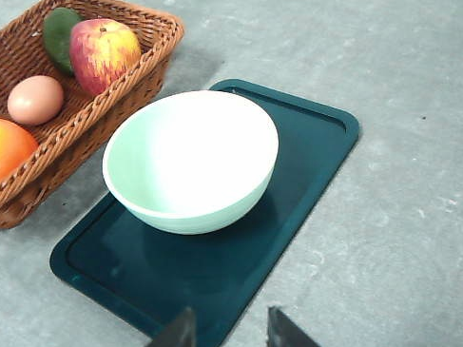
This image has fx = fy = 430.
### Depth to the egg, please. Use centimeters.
Around 41.6 cm.

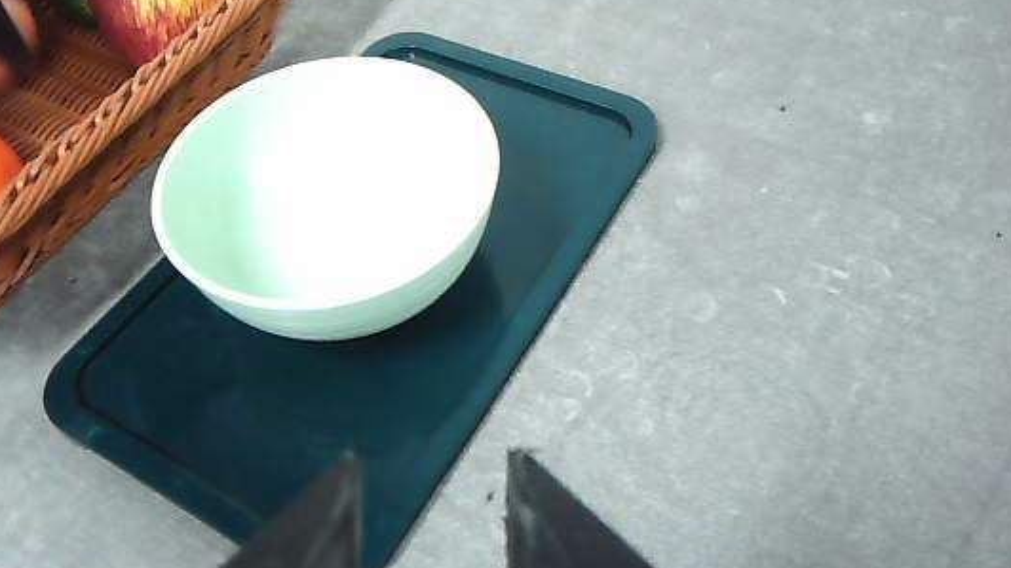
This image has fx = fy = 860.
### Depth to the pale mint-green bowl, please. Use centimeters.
Around 37.1 cm.

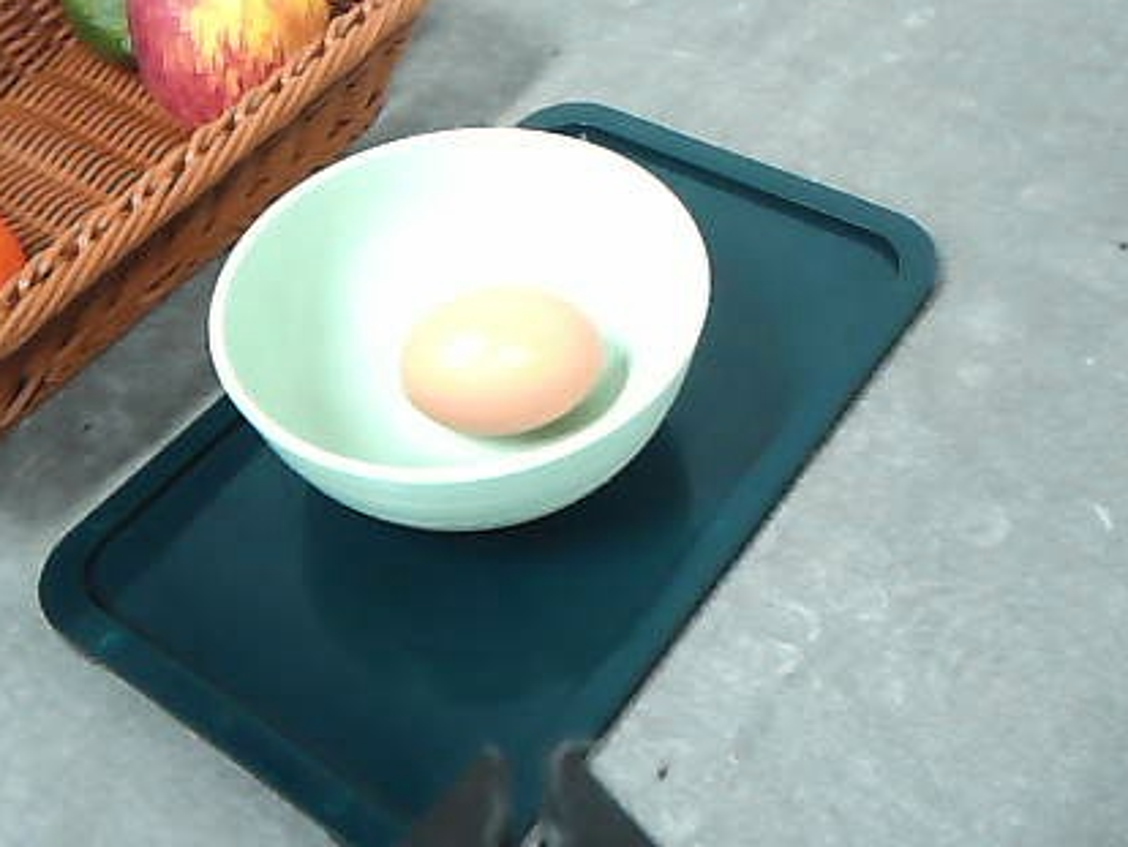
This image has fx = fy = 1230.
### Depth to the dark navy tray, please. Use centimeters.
Around 33.3 cm.

